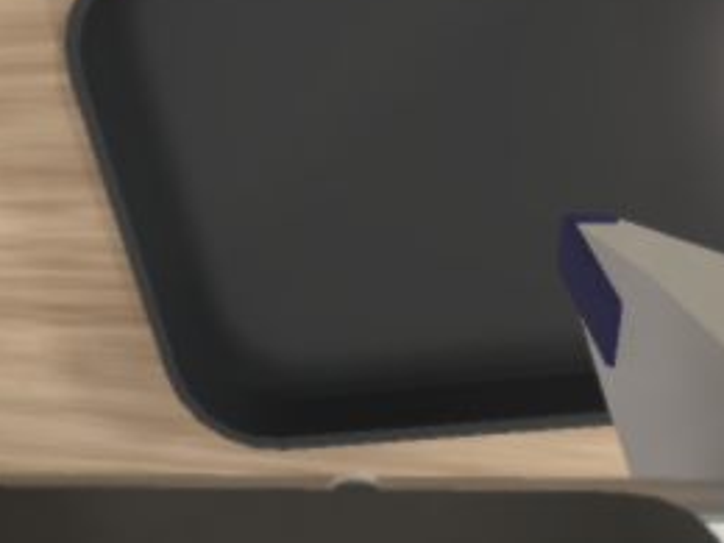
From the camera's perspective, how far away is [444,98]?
16.76 inches

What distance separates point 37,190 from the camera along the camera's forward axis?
1.573 feet

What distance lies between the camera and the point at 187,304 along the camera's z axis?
48.6 cm

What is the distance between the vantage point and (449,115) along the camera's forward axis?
0.43 meters

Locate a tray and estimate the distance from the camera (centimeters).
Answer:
[458, 118], 42.8 centimeters

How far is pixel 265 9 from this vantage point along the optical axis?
0.42 metres

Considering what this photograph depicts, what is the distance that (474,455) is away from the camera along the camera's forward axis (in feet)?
1.64

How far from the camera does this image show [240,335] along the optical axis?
0.49 metres

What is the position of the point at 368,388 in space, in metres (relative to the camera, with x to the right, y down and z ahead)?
(0.002, 0.050, 0.491)

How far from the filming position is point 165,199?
1.531 feet
